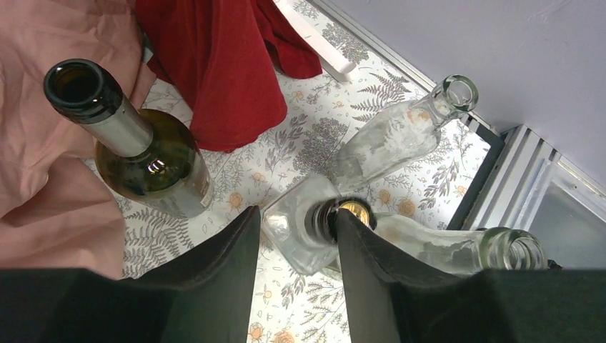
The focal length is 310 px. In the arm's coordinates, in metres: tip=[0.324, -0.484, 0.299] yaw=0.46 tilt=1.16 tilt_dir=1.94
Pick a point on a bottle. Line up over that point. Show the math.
Bottle: at (148, 157)
Where the gripper would land: (260, 244)
Gap right in the picture: about -0.094 m
Gap up in the picture: about 0.048 m
Picture right, in the arm's axes = (cos(yaw), sin(yaw)) = (cos(0.46), sin(0.46)) = (0.896, 0.444)
Picture up, in the arm's axes = (-sin(yaw), cos(yaw)) = (-0.444, 0.896)
Move = gap right * picture right + gap up * picture up = -0.094 * (0.896, 0.444) + 0.048 * (-0.444, 0.896) = (-0.106, 0.001) m
New position = tip + move = (0.324, -0.484) + (-0.106, 0.001) = (0.218, -0.483) m
Length of the move = sqrt((-0.106)^2 + 0.001^2) = 0.106 m
Lined up to begin with (within 0.02 m)? 0.106 >= 0.02, so no
